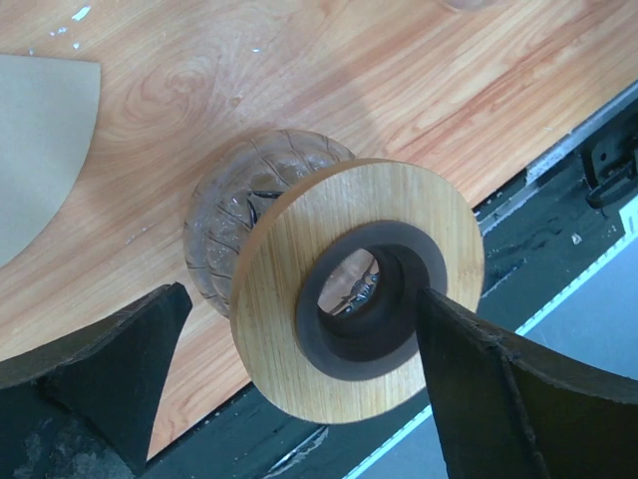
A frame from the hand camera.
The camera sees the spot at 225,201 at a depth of 19.5 cm.
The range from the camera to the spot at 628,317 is 42.3 cm.
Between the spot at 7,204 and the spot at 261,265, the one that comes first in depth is the spot at 261,265.
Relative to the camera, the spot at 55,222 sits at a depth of 19.9 cm.
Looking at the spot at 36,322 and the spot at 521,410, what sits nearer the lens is the spot at 521,410.
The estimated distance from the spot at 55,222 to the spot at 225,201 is 8.4 cm.
